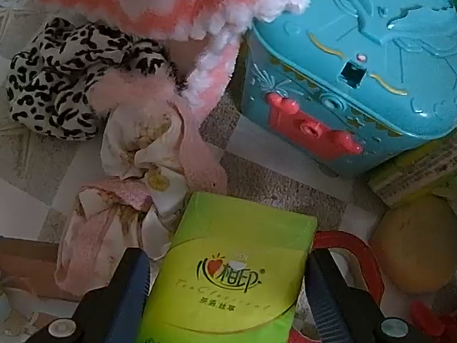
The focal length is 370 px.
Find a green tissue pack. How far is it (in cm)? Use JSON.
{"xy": [217, 321], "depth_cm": 10.6}
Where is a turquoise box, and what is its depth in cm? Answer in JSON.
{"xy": [365, 77], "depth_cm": 10.2}
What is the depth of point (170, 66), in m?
0.15
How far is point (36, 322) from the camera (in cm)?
15.2
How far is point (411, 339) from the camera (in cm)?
7.0
